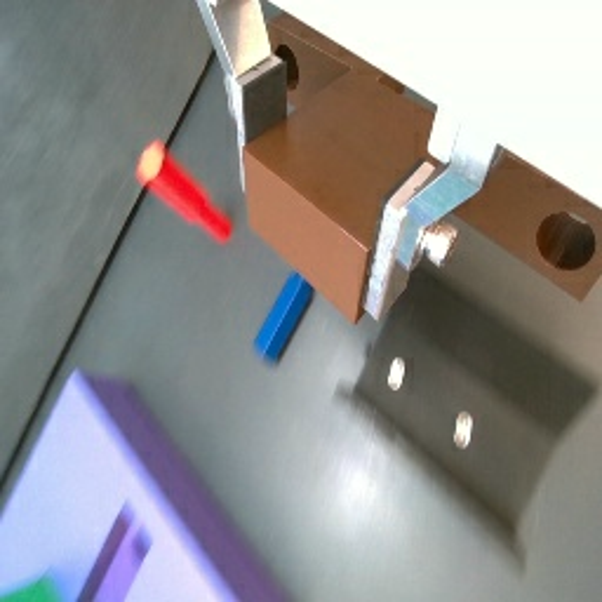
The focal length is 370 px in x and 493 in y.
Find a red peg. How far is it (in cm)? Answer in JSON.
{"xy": [158, 170], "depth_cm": 25.6}
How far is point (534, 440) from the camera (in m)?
0.230
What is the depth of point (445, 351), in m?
0.258
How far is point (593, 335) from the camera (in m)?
0.233
